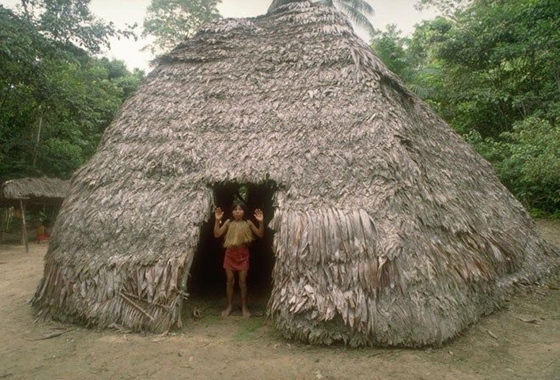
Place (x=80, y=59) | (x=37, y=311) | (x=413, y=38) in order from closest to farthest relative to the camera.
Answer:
(x=37, y=311) → (x=80, y=59) → (x=413, y=38)

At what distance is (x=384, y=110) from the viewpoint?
498cm

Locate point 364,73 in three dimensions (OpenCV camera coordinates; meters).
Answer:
(1.33, -1.82, 5.39)

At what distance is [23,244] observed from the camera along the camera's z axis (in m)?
12.5

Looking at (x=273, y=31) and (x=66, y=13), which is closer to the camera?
(x=273, y=31)

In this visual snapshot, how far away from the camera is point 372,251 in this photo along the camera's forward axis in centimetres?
409

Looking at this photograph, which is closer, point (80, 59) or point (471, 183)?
point (471, 183)

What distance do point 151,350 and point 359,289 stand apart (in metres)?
2.48

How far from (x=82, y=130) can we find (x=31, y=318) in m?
15.7

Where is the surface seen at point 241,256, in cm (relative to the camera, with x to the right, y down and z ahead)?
(-57, 98, 507)

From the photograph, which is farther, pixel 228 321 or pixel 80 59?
pixel 80 59

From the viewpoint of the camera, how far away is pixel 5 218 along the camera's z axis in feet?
48.4

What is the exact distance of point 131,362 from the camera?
371 centimetres

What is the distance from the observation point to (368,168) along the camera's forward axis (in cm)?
459

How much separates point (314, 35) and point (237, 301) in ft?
16.1

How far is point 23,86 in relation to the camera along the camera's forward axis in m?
11.2

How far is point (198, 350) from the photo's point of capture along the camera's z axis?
400 cm

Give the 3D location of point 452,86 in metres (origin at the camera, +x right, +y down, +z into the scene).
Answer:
(7.16, -4.30, 14.27)

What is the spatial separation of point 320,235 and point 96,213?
321 cm

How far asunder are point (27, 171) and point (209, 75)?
13591 millimetres

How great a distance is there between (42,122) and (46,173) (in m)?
2.41

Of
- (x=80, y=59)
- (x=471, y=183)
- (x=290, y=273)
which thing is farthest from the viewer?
(x=80, y=59)

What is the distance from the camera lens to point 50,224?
14828mm
